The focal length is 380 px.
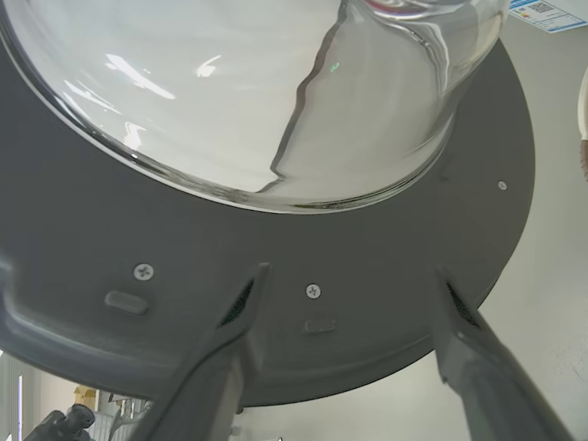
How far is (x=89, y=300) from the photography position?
0.508 feet

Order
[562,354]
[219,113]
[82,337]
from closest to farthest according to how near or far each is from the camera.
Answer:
[82,337] → [219,113] → [562,354]

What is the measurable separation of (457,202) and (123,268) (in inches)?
7.08

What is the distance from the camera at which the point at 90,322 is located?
15.0cm

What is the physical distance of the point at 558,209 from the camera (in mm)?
576

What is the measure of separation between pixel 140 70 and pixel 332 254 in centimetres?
11.9

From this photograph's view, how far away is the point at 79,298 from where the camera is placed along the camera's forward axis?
0.508 feet

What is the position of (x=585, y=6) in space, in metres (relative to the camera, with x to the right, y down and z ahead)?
(0.393, -0.292, 0.477)

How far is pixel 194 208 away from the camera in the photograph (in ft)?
0.603

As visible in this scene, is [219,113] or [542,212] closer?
[219,113]

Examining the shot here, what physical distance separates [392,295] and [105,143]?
0.506 feet

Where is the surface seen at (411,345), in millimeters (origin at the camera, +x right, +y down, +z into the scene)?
(57, 61, 174)

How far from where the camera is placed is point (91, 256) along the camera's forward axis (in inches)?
6.45

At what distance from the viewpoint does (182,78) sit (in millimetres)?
177

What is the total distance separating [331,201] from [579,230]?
528mm

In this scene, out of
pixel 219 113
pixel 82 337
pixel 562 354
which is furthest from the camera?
pixel 562 354

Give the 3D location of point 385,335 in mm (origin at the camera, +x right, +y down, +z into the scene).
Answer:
(43, 55, 173)

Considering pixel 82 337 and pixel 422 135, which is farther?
pixel 422 135

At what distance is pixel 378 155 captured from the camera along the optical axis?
205mm

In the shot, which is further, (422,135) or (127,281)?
(422,135)

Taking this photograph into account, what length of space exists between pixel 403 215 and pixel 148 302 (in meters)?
0.134

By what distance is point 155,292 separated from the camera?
0.532 ft
